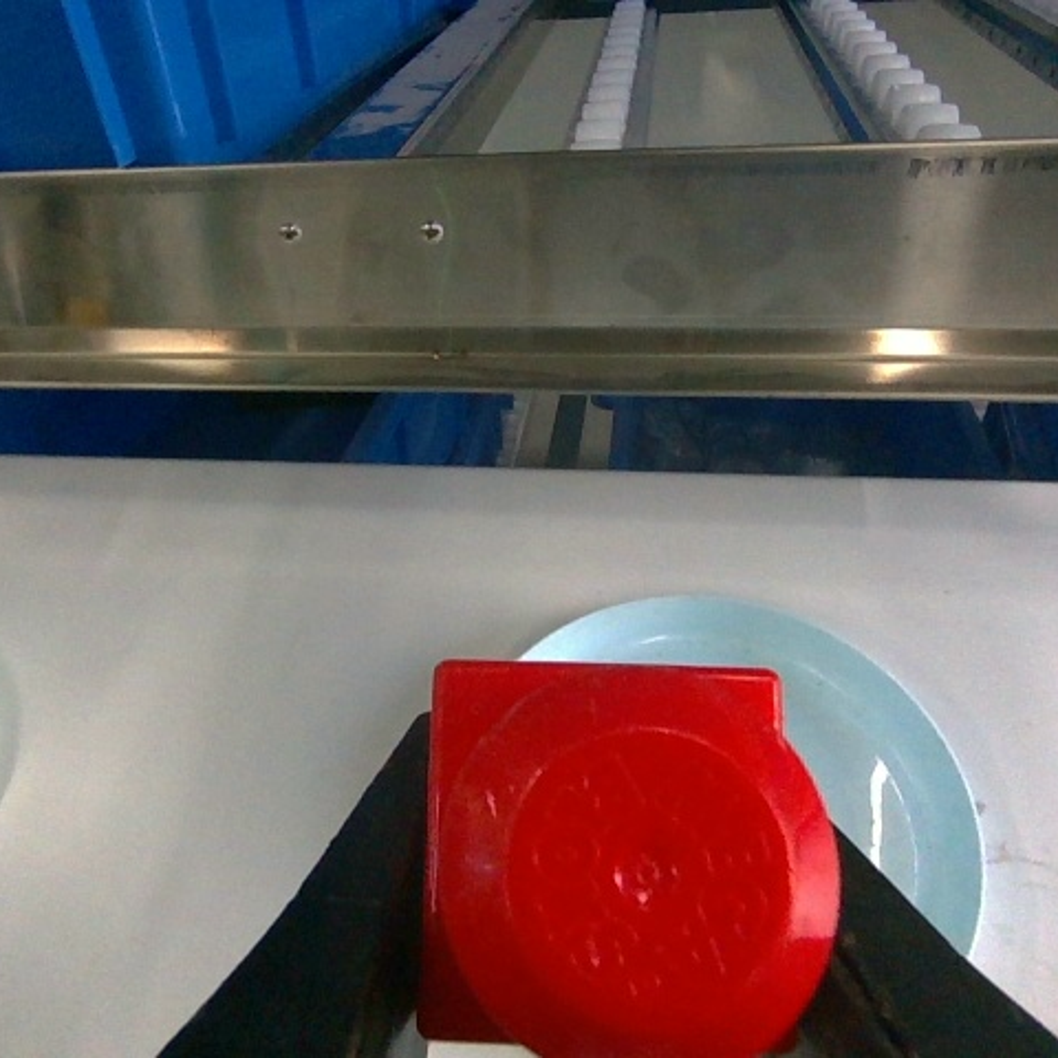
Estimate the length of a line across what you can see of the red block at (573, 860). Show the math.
True size ≈ 3.1 cm
Opposite edges: (428, 856), (838, 869)
Apparent size = √((838 − 428)² + (869 − 856)²) = 410 px
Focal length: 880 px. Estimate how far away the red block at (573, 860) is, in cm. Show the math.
Depth = focal length × true size ÷ apparent size = 880 × 3.1 ÷ 410 = 6.7 cm
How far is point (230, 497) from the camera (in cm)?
46.6
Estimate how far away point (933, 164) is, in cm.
28.5
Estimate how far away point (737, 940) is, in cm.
6.1
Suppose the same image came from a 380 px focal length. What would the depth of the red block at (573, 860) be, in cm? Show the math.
Depth = focal length × true size ÷ apparent size = 380 × 3.1 ÷ 410 = 2.9 cm
